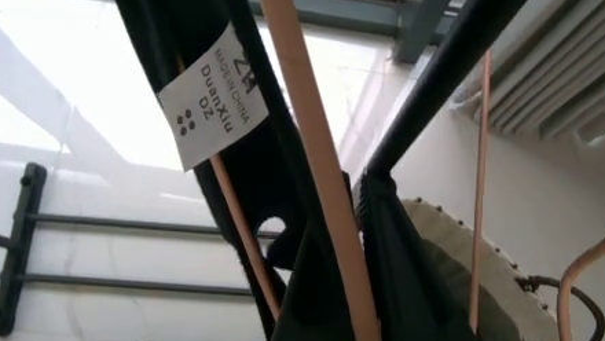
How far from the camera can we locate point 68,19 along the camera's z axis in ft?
3.854

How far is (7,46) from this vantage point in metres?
1.133

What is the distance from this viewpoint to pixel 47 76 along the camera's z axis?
112.3cm

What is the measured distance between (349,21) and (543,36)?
475 millimetres

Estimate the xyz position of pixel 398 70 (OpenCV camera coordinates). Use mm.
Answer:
(259, -267, 1213)

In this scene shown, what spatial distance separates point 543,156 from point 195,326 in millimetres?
989

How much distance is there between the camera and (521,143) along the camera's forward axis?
1.181m

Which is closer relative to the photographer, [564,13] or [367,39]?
[564,13]

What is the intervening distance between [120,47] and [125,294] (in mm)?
624

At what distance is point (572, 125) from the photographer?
1.123 metres

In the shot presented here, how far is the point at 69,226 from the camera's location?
1032 millimetres

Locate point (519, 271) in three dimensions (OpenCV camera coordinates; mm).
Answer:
(339, 158, 674)

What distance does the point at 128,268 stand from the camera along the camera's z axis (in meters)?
1.012

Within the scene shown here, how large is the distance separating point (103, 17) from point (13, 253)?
630 millimetres

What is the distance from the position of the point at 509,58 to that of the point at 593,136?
1.181ft

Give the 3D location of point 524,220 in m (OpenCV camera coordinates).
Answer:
(0.574, 0.129, 1.122)

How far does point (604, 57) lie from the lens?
2.989ft

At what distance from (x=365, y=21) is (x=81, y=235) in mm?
875

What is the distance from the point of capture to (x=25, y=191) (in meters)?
1.020
